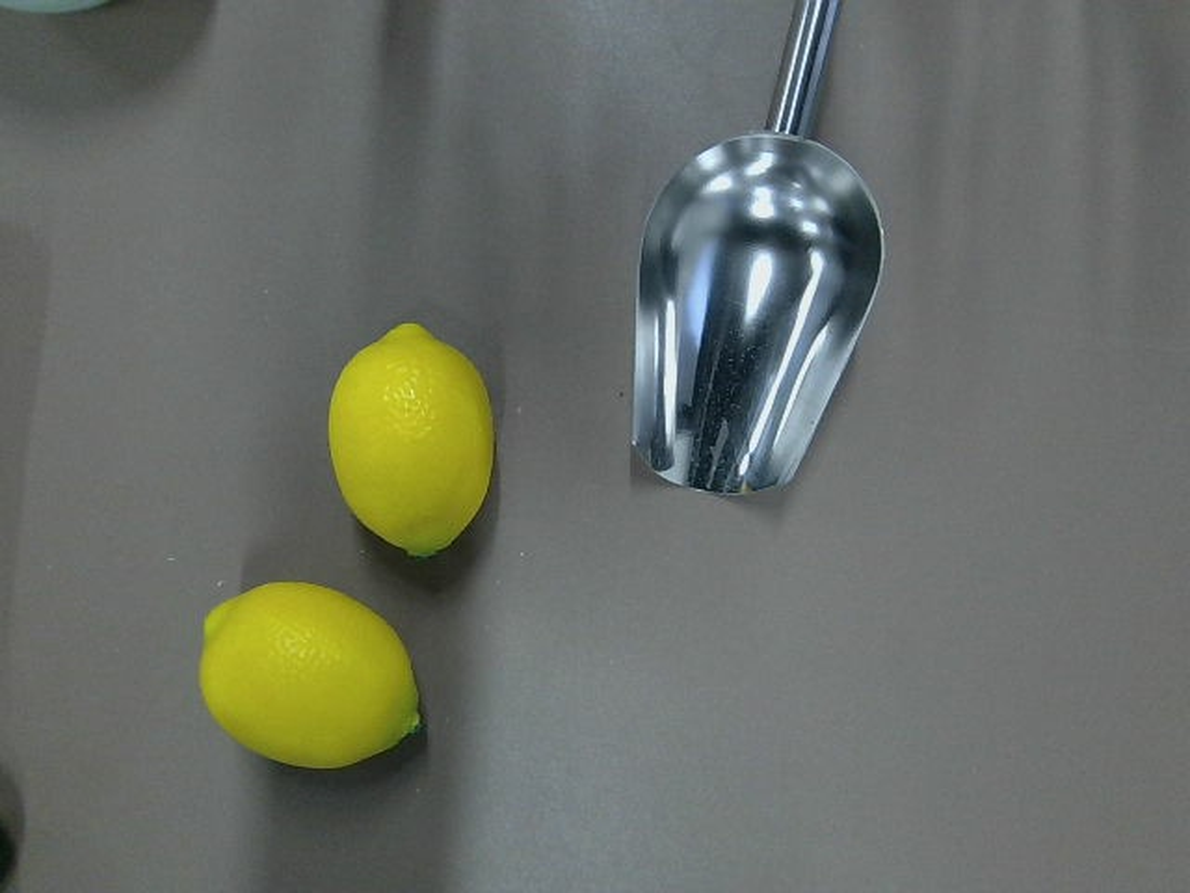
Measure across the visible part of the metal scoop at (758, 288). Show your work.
Real span ~ 16.5 cm
Opposite edges: (742, 492), (775, 90)
Span in pixels = sqrt((775 - 742)**2 + (492 - 90)**2) = 403 px
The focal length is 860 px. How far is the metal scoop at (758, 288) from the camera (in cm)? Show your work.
Distance = focal length * real span / span in pixels = 860 * 16.5 / 403 = 35.2 cm
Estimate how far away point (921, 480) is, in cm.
38.1
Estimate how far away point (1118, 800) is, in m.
0.377
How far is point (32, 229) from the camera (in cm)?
38.9
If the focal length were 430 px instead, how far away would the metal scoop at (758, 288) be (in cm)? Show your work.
Distance = focal length * real span / span in pixels = 430 * 16.5 / 403 = 17.6 cm
